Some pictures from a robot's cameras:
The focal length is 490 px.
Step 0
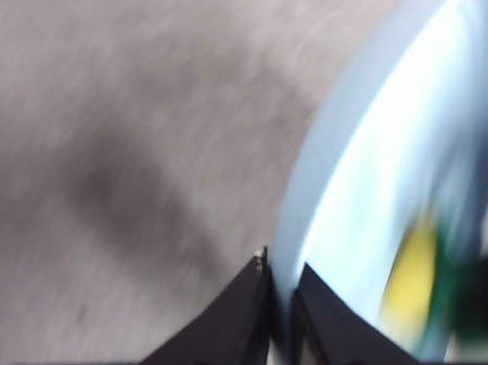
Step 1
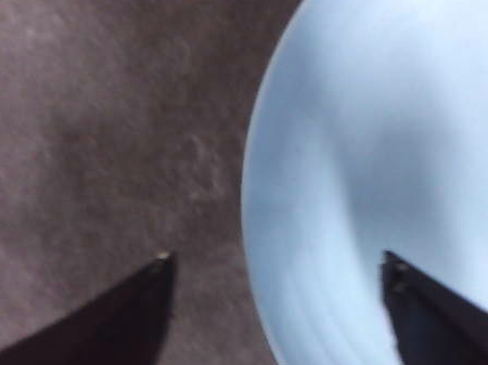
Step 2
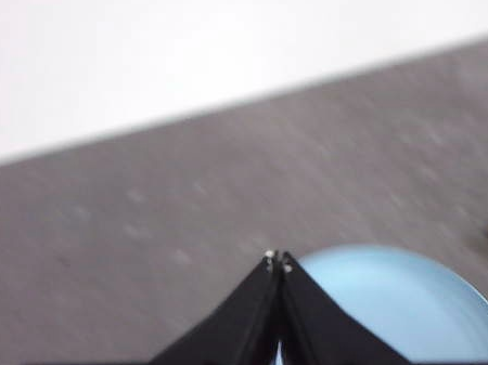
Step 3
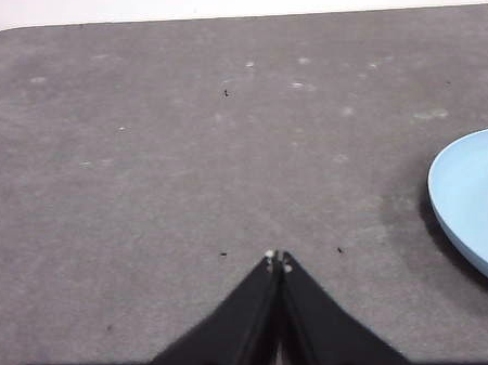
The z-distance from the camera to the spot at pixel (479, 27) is 644 millimetres.
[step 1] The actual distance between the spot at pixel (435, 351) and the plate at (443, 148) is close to 76 millimetres.
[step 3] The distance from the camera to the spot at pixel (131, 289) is 288 millimetres.
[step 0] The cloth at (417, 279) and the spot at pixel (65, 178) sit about 200 millimetres from each other.
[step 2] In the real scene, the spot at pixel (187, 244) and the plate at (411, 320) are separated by 249 millimetres, point to point.
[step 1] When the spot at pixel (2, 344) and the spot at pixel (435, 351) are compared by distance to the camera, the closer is the spot at pixel (435, 351).
